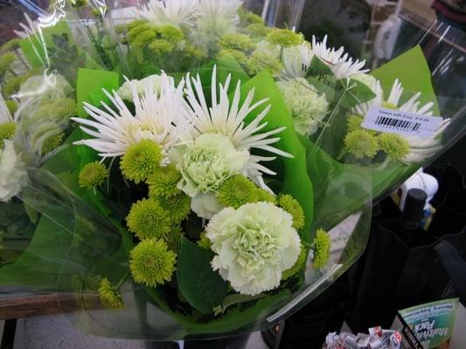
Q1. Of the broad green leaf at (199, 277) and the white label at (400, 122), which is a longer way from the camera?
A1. The white label

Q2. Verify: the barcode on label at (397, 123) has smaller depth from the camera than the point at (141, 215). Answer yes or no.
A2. No

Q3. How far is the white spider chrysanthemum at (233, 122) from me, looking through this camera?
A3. 0.528 meters

